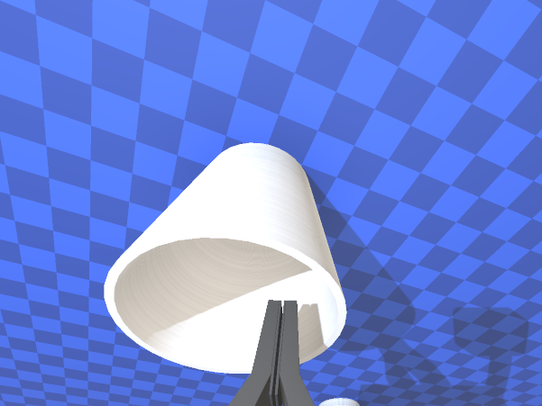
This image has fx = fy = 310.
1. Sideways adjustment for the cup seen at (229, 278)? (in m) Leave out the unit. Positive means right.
-0.032
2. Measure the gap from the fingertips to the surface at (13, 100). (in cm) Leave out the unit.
15.9
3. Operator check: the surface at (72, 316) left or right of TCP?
left
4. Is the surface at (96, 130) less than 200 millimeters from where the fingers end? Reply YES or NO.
YES
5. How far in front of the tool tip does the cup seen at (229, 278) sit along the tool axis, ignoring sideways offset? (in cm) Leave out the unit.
3.4
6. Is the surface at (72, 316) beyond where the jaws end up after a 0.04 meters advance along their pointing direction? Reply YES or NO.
YES
